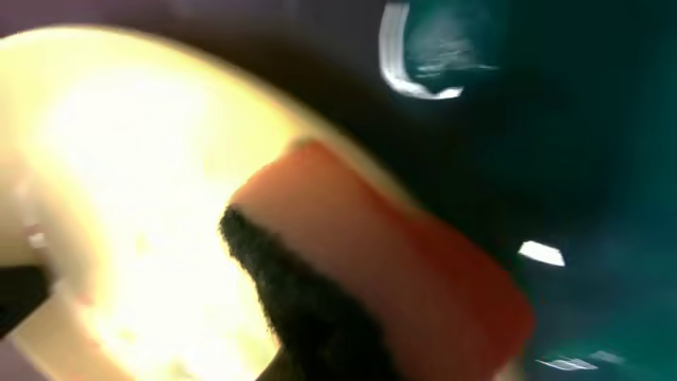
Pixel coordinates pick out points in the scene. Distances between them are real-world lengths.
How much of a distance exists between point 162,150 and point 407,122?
7.0 cm

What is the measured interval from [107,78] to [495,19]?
0.321 feet

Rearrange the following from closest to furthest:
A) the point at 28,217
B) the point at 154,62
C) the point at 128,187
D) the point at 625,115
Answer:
the point at 625,115
the point at 154,62
the point at 128,187
the point at 28,217

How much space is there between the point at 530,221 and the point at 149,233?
0.114 m

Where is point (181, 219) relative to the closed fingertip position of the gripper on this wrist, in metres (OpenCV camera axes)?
(-0.048, -0.025, 0.013)

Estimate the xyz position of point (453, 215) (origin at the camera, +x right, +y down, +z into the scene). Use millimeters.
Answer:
(27, 6, 79)

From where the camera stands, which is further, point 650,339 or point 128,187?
point 128,187

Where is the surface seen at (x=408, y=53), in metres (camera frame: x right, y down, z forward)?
(0.014, -0.027, 0.067)

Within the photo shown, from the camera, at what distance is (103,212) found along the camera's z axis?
0.392 feet

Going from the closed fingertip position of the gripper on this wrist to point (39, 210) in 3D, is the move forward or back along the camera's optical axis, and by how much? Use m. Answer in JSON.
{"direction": "forward", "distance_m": 0.036}

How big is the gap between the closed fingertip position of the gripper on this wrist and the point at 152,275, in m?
0.074

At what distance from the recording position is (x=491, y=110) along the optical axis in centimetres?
6.7

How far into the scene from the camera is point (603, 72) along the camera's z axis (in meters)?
0.058

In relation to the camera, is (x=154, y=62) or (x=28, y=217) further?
(x=28, y=217)

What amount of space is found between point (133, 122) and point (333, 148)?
2.40 inches

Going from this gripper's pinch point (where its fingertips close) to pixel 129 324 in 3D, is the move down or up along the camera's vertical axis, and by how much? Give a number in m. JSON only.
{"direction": "down", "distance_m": 0.023}

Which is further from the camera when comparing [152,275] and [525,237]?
[152,275]

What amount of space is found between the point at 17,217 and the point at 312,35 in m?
0.140

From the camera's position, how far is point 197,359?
139 millimetres

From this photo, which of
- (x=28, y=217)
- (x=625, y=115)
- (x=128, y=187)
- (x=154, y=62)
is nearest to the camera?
(x=625, y=115)

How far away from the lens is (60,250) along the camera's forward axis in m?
0.139

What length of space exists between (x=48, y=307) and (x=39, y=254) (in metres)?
0.028

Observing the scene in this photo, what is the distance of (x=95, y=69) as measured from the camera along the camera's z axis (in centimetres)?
9.4

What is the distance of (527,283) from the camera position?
8.0cm

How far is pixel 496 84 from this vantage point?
6.4 cm

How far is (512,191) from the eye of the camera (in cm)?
7.2

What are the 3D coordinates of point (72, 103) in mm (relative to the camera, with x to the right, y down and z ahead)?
(-80, -26, 103)
